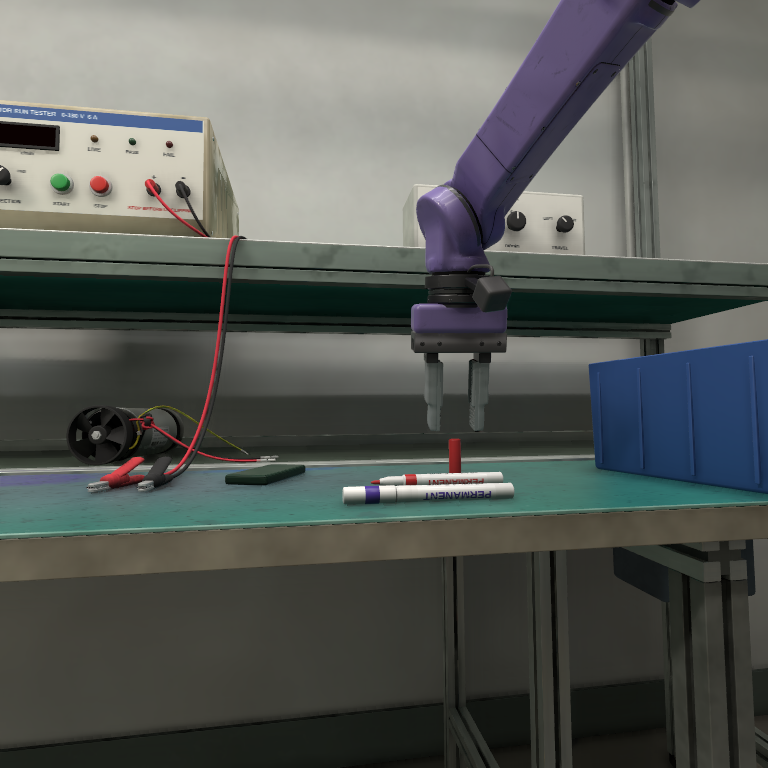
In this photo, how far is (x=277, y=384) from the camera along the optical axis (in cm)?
121.8

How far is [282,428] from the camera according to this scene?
3.983ft

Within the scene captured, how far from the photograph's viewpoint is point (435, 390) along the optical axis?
519 mm

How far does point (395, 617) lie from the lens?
123.1 centimetres

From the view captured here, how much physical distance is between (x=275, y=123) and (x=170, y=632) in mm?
1268

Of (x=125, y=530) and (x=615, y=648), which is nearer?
(x=125, y=530)

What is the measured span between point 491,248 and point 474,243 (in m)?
0.293

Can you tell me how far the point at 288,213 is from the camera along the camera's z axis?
4.092 feet

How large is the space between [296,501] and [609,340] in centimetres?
122.5

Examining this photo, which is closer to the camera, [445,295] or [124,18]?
[445,295]

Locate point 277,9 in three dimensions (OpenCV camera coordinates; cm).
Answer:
(-27.6, -96.9, 127.3)

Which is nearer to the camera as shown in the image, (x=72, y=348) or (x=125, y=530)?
(x=125, y=530)

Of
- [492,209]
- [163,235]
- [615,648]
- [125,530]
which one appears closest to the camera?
[125,530]

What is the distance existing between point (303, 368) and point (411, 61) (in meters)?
0.879

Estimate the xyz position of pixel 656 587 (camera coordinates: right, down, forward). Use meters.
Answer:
(0.457, 0.341, 0.824)

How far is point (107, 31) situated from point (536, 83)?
130.5cm

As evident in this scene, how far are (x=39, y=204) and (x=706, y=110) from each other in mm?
1731

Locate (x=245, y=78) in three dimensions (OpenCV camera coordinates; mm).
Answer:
(-352, -776, 1250)

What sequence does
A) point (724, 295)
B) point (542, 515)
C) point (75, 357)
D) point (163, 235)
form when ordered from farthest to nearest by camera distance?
point (75, 357) > point (724, 295) > point (163, 235) > point (542, 515)

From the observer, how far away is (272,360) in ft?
4.001

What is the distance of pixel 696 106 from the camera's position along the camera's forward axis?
1.459 metres

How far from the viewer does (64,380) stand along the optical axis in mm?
1141

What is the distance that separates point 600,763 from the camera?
1185 millimetres
